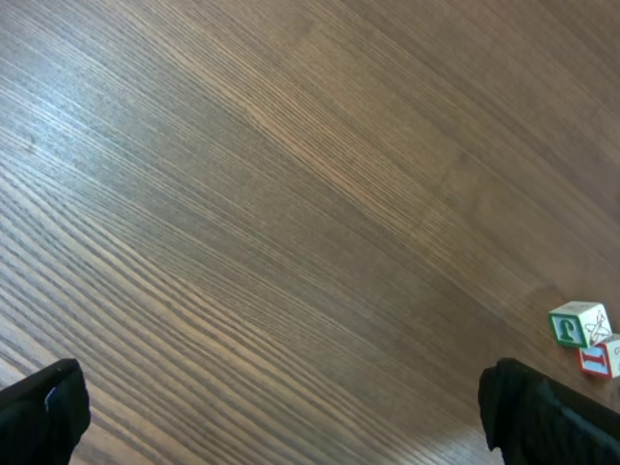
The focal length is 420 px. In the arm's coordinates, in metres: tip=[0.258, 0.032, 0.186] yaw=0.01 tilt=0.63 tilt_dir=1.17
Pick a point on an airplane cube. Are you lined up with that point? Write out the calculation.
Airplane cube: at (580, 324)
Where the gripper would land, going straight down: (206, 313)
Error right in the image ≈ 0.302 m
Error up in the image ≈ -0.010 m
Image right, in the arm's axes = (cos(yaw), sin(yaw)) = (cos(0.01), sin(0.01)) = (1.000, 0.010)
Image up, in the arm's axes = (-sin(yaw), cos(yaw)) = (-0.010, 1.000)
Move = error right · image right + error up · image up = 0.302 · (1.000, 0.010) + (-0.010) · (-0.010, 1.000) = (0.302, -0.007) m
Goal = tip + move = (0.258, 0.032) + (0.302, -0.007) = (0.560, 0.025) m
Distance to move = √(0.302² + (-0.007)²) = 0.302 m
Lined up (within 0.02 m)? 0.302 ≥ 0.02, so no
